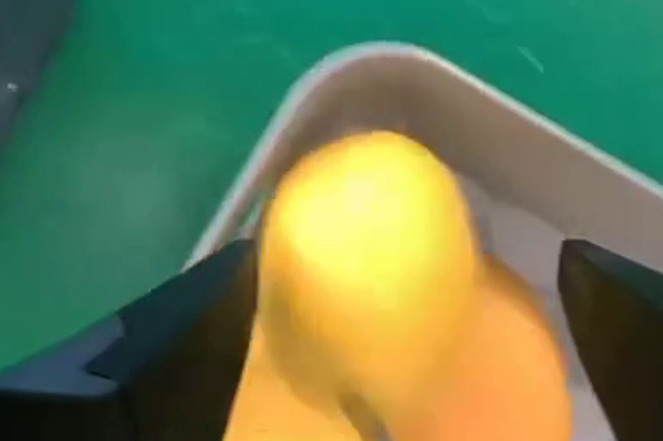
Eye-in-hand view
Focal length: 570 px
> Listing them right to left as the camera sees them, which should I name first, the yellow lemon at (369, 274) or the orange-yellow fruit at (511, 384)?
the orange-yellow fruit
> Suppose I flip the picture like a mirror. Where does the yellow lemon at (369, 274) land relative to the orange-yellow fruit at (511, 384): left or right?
right
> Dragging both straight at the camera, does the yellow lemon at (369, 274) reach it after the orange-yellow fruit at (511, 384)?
no
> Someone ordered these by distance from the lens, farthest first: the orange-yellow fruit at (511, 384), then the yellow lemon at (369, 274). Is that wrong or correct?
correct
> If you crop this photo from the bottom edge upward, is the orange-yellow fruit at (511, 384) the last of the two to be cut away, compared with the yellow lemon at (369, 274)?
no
